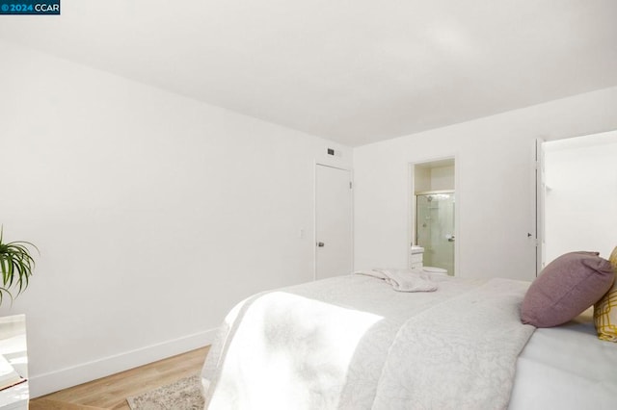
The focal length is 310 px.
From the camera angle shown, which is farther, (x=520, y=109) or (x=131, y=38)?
(x=520, y=109)

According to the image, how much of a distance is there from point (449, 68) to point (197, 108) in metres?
2.44

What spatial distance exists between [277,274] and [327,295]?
6.98ft

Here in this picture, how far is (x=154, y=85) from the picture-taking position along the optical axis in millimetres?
2857

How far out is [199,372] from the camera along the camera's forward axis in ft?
8.38

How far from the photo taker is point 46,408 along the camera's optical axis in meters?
1.99

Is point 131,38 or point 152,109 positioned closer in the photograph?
point 131,38

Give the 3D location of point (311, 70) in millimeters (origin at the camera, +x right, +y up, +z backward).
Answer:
(28, 1127, -2559)

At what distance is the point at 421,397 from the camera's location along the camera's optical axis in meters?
1.11

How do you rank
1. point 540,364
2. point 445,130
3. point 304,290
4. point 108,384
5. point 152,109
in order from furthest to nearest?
point 445,130, point 152,109, point 108,384, point 304,290, point 540,364

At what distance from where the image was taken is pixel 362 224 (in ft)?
16.1

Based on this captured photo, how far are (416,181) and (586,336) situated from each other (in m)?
5.04

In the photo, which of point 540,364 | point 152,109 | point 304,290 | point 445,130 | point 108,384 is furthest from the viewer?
point 445,130

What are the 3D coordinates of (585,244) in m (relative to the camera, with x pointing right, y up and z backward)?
(4.14, -0.60, -4.57)

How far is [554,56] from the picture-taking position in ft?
7.63

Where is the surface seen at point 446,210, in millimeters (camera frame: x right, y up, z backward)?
(2604, -100, -5750)

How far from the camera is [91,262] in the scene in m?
2.50

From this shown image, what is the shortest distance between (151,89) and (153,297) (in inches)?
76.8

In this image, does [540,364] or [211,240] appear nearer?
[540,364]

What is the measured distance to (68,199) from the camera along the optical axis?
7.93 feet

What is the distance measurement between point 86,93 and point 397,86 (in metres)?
2.69

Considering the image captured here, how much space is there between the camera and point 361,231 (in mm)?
4918

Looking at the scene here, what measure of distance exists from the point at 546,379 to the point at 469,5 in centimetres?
193
